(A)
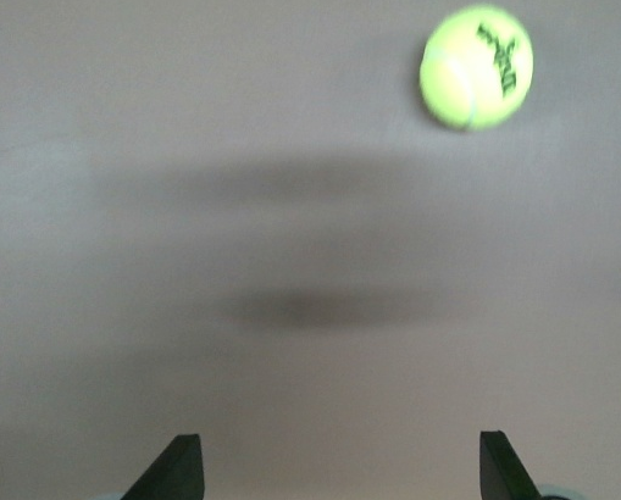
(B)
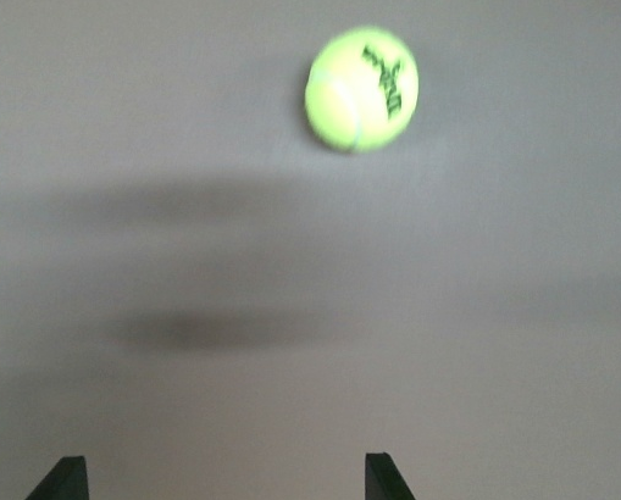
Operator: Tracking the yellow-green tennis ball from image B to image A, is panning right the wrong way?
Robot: no
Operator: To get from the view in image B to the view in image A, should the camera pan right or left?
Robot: left
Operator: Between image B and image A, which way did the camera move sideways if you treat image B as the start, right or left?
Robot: left
